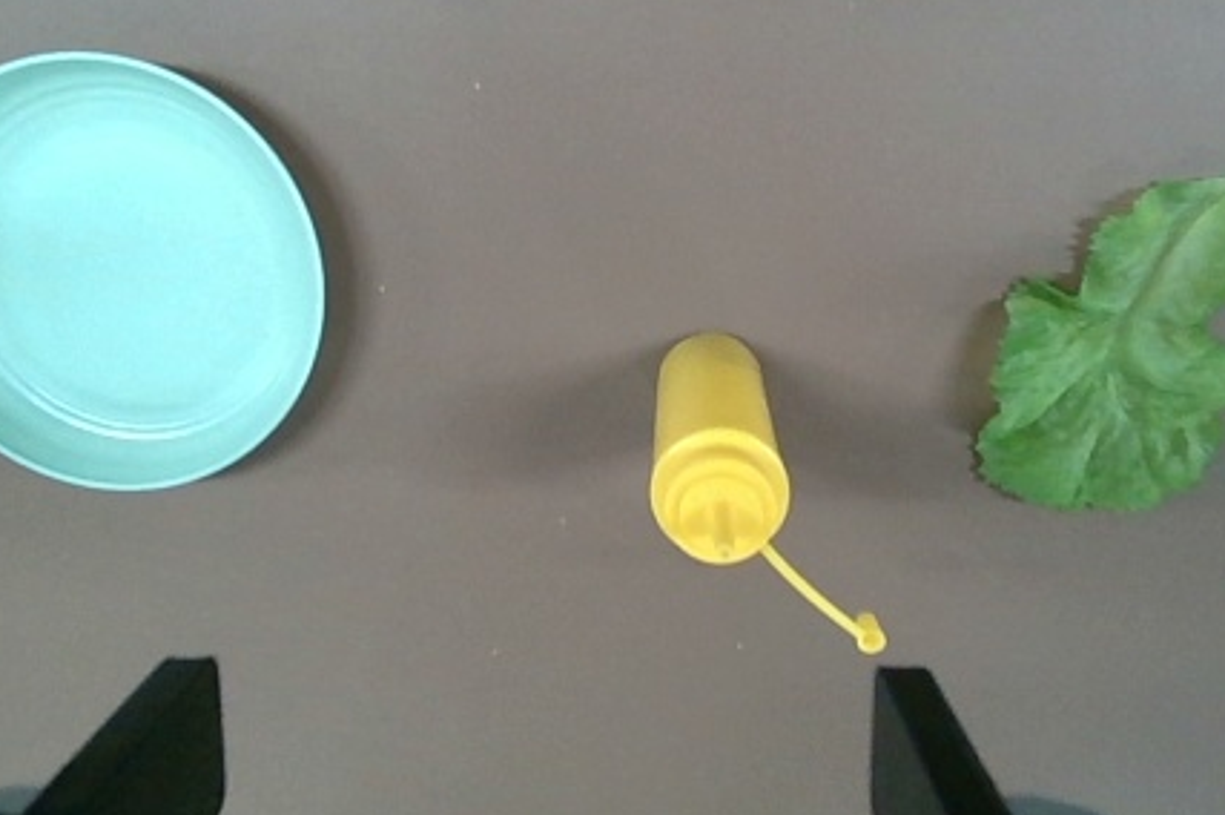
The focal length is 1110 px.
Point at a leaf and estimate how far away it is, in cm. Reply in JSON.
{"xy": [1117, 383], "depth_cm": 49.8}
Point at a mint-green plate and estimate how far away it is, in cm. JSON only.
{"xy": [101, 265], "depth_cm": 50.6}
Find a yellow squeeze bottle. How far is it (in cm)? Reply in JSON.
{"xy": [721, 480], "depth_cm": 36.5}
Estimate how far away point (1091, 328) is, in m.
0.490
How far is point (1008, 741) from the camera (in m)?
0.552
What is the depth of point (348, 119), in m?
0.492
